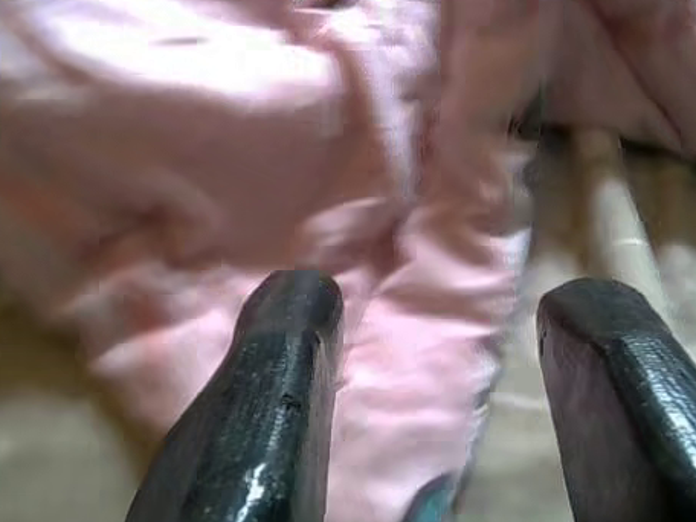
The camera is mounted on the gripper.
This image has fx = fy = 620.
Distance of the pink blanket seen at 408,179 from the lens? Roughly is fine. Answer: Its depth is about 9 inches.
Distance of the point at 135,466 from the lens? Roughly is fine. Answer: Roughly 8 inches from the viewpoint.
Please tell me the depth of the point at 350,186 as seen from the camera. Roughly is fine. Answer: 9 inches.
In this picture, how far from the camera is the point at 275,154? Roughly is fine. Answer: I'd say 8 inches.
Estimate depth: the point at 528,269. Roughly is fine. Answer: 10 inches.
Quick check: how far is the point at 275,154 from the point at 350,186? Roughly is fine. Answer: That's roughly 1 inch.
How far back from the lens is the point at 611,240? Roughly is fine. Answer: Somewhere near 10 inches.
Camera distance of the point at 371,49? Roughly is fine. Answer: Roughly 9 inches from the viewpoint.
